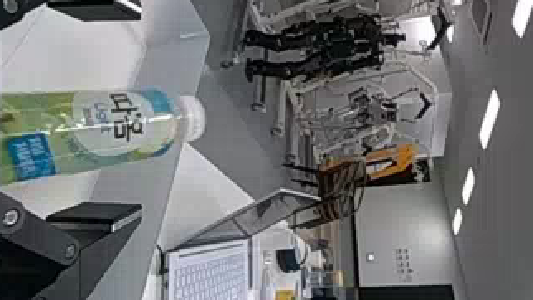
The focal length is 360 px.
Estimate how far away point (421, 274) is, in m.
7.386
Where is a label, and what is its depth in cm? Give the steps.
Pixel: (113, 115)
Edges: (80, 123), (148, 123)
Size in the image = 148 - 80 = 68 px
True size: about 4.3 cm
Distance = focal length * true size / size in the image = 360 * 4.3 / 68 = 22.8 cm
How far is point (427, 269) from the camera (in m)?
7.398
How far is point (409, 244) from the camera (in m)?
7.621
